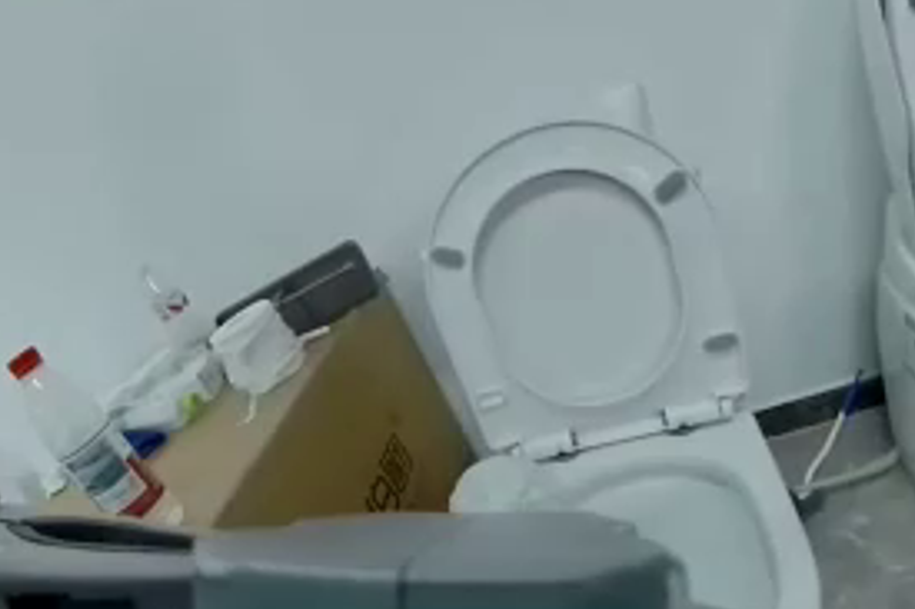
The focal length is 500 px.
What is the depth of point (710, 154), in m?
0.756
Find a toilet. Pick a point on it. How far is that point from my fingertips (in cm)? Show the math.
Where the fingertips would meet: at (437, 583), depth: about 10.7 cm
Toilet: at (577, 284), depth: about 59.0 cm
Ahead = object depth - fingertip depth = 59.0 - 10.7 = 48.3 cm
Right of the fingertips: about 13.7 cm
Down from the fingertips: about -12.8 cm
Total distance = sqrt(ahead^2 + right^2 + down^2) = sqrt(48.3^2 + 13.7^2 + (-12.8)^2) = 51.8 cm
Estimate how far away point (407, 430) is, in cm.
84.7
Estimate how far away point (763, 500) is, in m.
0.503
